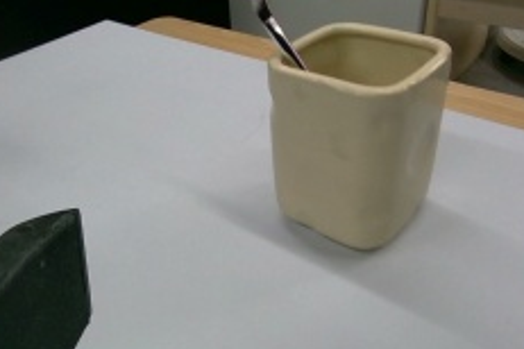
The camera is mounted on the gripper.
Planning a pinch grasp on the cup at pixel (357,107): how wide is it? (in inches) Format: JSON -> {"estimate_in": 3.7}
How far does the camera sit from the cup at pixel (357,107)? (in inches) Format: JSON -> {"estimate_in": 9.1}
